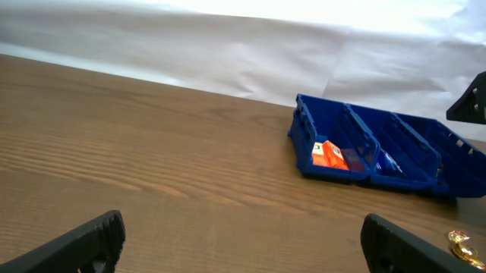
The forward distance from the fingertips along the tool axis to the blue plastic three-compartment tray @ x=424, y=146 is 29 centimetres.
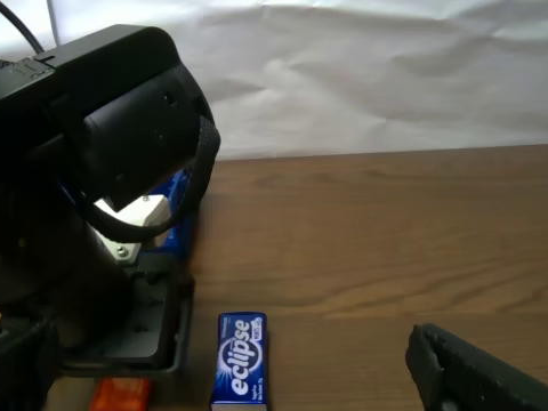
The forward distance from the fingertips along the tool axis to the blue pack @ x=241, y=378 is 9 centimetres.
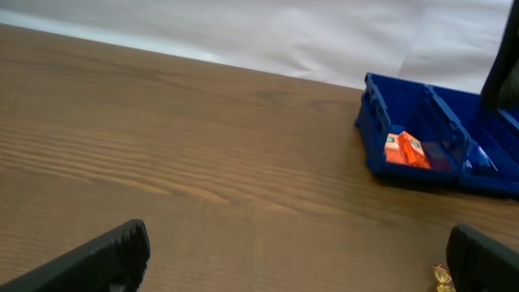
The forward distance from the fingertips along the tool axis to the small orange plastic mint box @ x=416, y=158 is 28 centimetres.
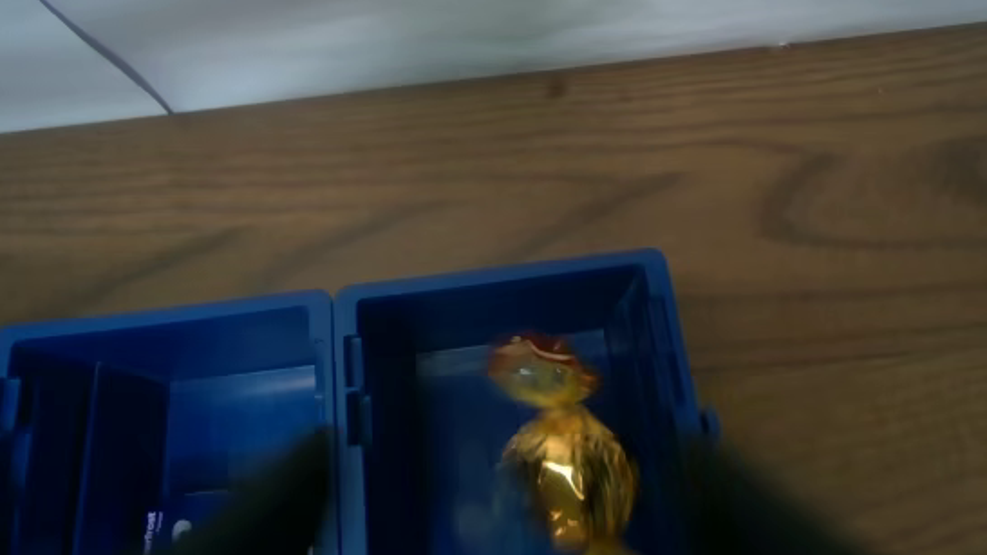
The forward distance from the fingertips along the tool axis to the blue tray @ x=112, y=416 is 8 centimetres.
